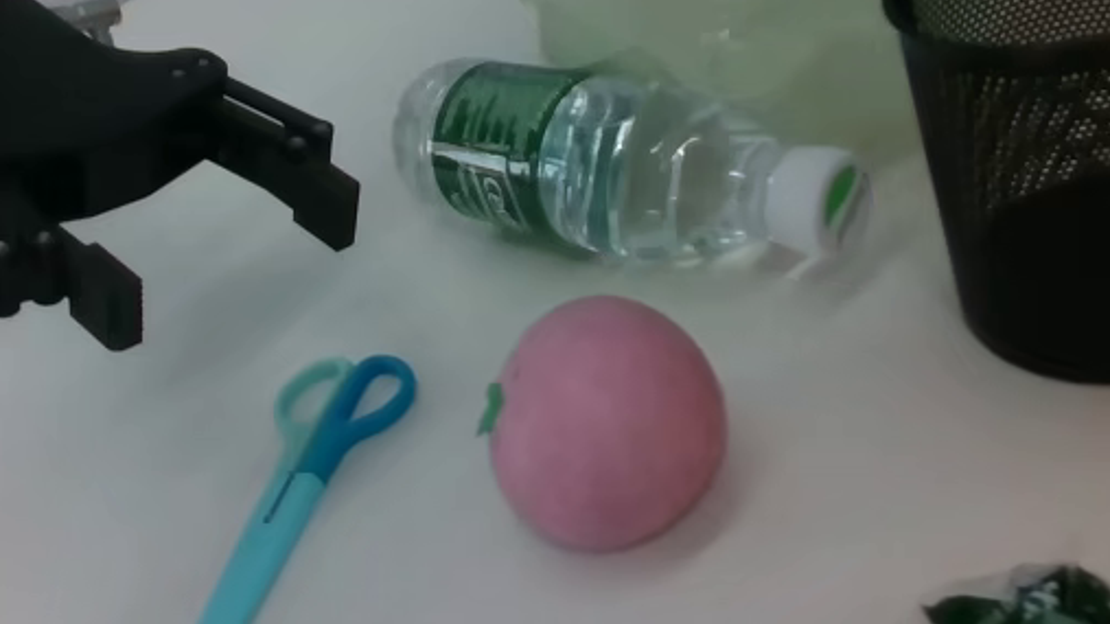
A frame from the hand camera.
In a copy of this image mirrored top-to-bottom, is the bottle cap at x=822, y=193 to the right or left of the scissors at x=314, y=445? right
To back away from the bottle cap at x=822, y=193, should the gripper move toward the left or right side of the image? left
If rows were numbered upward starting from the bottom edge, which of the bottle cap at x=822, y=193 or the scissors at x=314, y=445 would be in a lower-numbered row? the scissors
